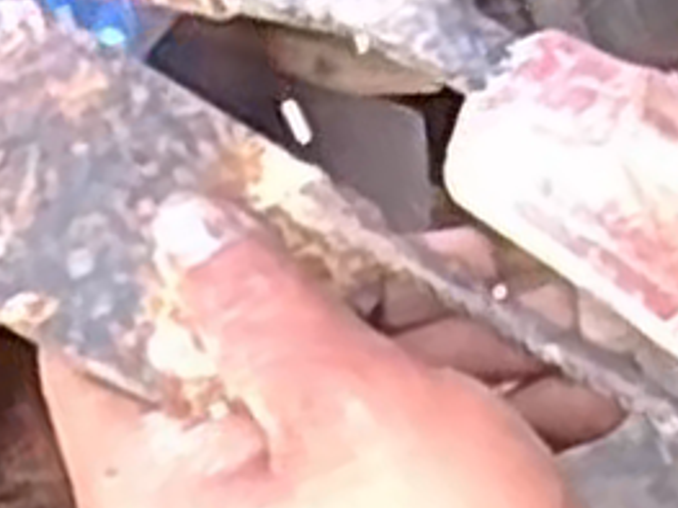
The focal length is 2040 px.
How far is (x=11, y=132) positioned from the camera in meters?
0.42

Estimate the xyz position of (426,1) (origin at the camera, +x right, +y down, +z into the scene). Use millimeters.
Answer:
(16, -47, 374)

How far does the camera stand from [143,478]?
1.239 ft

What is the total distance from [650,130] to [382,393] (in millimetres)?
66

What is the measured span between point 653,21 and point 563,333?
0.56 meters

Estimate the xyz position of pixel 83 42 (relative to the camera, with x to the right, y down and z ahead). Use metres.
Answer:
(-0.054, -0.045, 0.434)

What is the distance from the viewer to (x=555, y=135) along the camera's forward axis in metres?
0.37

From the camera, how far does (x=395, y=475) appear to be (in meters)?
0.35

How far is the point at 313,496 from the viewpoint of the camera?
1.173 feet

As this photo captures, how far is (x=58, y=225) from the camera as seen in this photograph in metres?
0.42

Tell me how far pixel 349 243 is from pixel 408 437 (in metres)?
0.07

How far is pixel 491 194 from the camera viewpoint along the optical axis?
0.39m

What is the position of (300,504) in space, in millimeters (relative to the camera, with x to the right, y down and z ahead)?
(-7, 43, 358)

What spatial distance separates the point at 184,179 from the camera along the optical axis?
424 mm

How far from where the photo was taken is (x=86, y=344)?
15.95 inches
